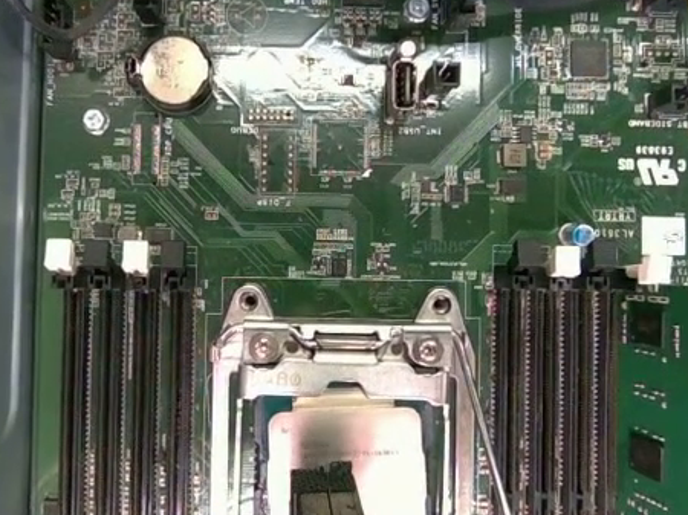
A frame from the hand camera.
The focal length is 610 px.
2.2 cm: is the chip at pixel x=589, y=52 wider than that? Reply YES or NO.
NO
